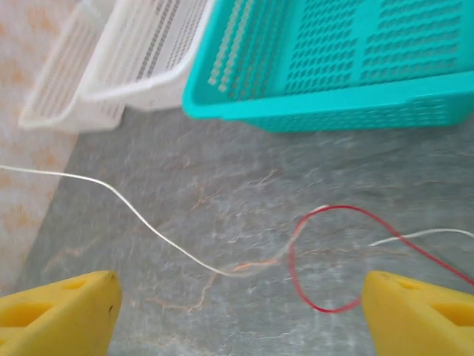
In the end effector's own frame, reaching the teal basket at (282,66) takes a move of 5.3 centimetres right, 3.7 centimetres up and 31.8 centimetres forward.
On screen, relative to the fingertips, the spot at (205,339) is lower.
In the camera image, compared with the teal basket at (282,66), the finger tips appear lower.
